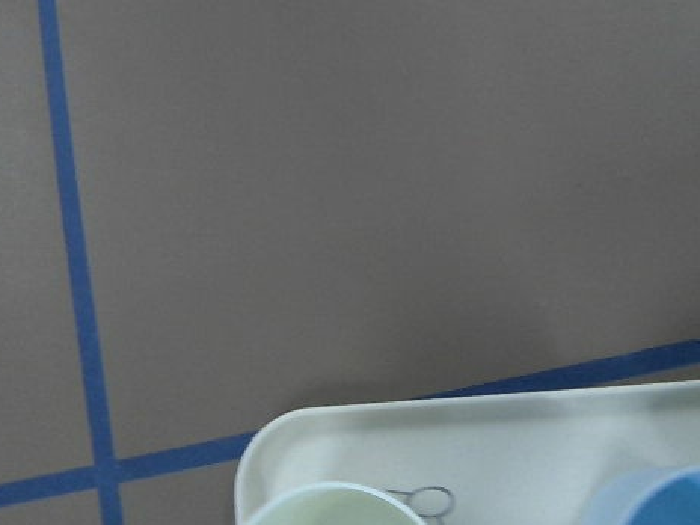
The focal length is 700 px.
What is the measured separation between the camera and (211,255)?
33.9cm

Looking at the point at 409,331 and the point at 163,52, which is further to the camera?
the point at 163,52

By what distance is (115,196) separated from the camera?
1.153ft

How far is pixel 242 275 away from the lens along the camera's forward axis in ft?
1.10

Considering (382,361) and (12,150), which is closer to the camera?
(382,361)

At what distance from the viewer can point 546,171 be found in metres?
0.33

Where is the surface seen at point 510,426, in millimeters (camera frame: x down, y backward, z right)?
(70, -303, 69)

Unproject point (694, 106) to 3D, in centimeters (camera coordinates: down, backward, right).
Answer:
(-7.4, -33.4, 16.4)

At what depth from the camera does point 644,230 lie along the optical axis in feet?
1.06

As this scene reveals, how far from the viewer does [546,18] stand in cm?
35.2

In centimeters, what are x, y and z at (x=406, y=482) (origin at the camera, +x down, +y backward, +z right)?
(9.4, -30.3, 2.4)

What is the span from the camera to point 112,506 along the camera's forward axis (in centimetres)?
31.6

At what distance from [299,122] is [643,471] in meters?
0.22

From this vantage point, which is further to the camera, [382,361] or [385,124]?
[385,124]

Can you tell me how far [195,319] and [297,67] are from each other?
13.8 cm

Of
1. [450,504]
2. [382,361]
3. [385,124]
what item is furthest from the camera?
[385,124]

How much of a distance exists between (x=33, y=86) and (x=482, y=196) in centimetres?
24.3

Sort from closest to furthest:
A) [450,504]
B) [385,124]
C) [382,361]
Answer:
1. [450,504]
2. [382,361]
3. [385,124]

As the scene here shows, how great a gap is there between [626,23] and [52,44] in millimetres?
301

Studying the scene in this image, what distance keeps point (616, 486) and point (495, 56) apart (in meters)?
0.21

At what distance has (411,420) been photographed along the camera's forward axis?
307 millimetres

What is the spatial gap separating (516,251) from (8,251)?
250 mm

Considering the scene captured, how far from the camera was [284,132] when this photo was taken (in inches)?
13.80
